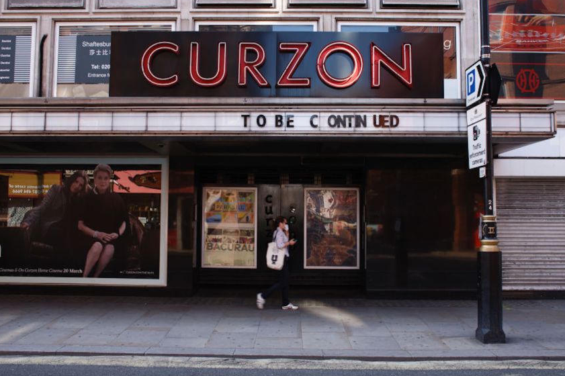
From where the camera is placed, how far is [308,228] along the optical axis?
10908 millimetres

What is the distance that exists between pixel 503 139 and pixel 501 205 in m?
2.48

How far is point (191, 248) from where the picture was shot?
10014mm

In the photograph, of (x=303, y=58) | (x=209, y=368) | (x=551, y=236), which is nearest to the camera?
(x=209, y=368)

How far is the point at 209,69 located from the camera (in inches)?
327

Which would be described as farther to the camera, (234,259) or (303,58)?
(234,259)

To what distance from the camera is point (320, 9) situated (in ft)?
34.2

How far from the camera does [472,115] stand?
7.12 metres

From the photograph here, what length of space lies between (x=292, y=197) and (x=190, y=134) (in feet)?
12.7

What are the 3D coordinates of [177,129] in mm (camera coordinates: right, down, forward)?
(-1836, -1019, 7797)

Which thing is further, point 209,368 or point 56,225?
point 56,225

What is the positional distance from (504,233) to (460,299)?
5.87 feet

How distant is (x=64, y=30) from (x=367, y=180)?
26.2 feet

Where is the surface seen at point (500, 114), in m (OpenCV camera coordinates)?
(3.83, -1.29, 7.72)

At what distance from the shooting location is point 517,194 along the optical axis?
992 centimetres

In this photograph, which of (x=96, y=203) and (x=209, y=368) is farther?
(x=96, y=203)

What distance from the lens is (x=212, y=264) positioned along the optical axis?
10909 mm

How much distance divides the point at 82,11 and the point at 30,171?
156 inches

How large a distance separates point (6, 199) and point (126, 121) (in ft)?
15.1

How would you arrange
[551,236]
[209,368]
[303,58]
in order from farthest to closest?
[551,236]
[303,58]
[209,368]

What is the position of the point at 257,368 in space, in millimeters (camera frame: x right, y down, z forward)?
(-324, 2364, 5817)

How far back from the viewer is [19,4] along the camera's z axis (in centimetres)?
1061

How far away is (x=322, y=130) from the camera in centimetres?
772
